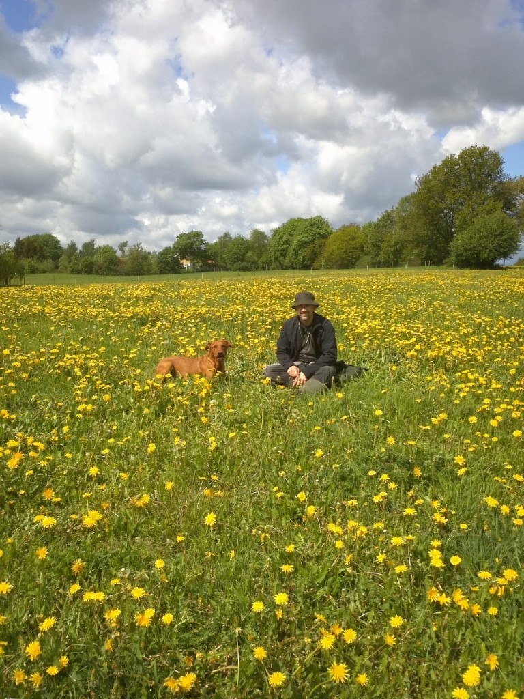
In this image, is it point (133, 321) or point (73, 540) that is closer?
point (73, 540)

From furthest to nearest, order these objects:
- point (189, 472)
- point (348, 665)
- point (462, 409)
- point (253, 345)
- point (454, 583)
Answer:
point (253, 345) > point (462, 409) > point (189, 472) > point (454, 583) > point (348, 665)

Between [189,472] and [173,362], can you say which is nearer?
[189,472]

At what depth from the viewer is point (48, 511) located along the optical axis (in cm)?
323

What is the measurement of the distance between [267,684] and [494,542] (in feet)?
5.43

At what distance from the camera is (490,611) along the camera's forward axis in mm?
2154

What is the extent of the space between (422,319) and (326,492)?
24.6 feet

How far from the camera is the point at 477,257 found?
39.8 metres

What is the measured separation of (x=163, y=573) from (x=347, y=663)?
3.62 ft

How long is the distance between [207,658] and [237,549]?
2.50ft

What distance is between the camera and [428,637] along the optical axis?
7.22ft

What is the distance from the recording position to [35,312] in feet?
34.2

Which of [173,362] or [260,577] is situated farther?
[173,362]

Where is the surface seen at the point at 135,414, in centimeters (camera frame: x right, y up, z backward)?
(-143, -74, -495)

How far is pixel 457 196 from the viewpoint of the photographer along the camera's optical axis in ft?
165

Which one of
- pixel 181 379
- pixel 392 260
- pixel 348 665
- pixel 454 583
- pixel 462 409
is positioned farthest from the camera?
pixel 392 260

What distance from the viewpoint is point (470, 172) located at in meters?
51.2

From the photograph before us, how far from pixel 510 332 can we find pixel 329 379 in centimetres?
455

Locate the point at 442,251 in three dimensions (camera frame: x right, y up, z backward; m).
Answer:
(22.68, 12.30, -55.00)

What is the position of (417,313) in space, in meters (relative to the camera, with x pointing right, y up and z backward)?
(3.80, 0.88, -10.71)

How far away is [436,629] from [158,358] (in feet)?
19.3

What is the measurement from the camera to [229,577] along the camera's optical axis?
8.58 ft

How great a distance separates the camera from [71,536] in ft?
9.86
